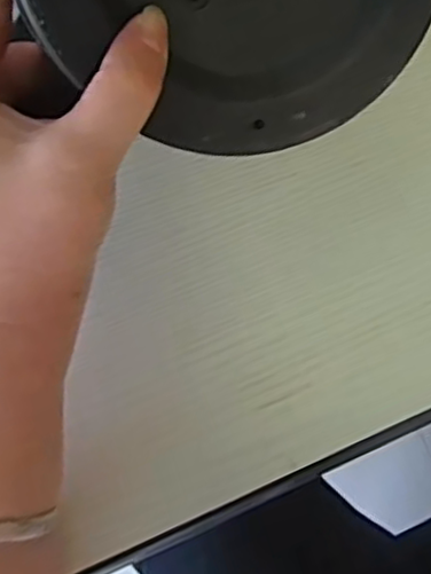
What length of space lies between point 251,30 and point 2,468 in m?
0.17

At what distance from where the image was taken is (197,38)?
0.25 meters

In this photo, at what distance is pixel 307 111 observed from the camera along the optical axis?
0.879 ft

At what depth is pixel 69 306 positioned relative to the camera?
0.27 metres

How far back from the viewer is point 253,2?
248 mm

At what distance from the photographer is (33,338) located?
0.860ft

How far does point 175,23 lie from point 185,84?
0.02 meters

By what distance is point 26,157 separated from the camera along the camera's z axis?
0.24 metres

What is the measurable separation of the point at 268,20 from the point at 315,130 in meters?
0.04

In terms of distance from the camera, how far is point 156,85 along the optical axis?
0.24m

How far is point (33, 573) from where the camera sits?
295 millimetres

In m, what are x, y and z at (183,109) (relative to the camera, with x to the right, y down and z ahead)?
(-0.011, -0.061, 0.255)

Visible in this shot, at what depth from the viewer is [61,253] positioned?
0.843 feet

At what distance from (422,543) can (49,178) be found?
0.47m

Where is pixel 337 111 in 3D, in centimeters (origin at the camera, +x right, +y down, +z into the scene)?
(4.5, -6.5, 27.1)

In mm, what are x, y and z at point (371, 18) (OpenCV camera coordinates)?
(56, -97, 257)
